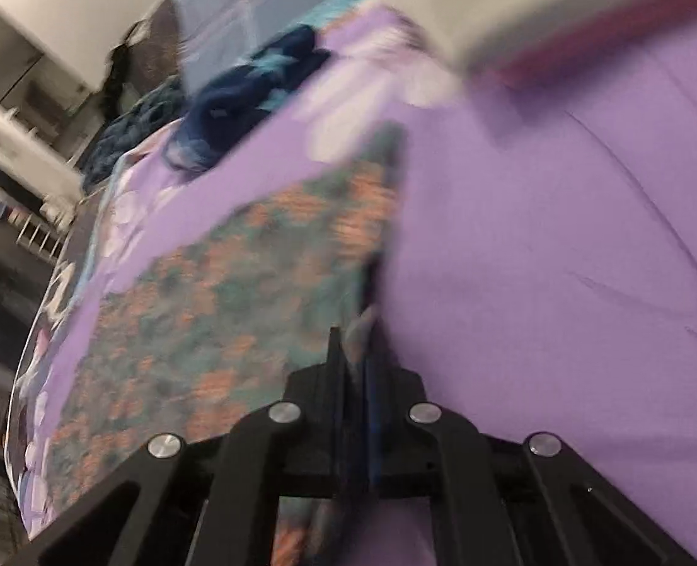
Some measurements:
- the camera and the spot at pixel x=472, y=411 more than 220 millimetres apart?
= no
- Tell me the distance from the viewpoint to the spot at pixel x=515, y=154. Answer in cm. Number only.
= 13.0
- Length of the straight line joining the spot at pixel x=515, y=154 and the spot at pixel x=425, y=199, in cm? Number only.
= 4.1
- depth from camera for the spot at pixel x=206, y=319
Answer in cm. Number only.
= 24.5
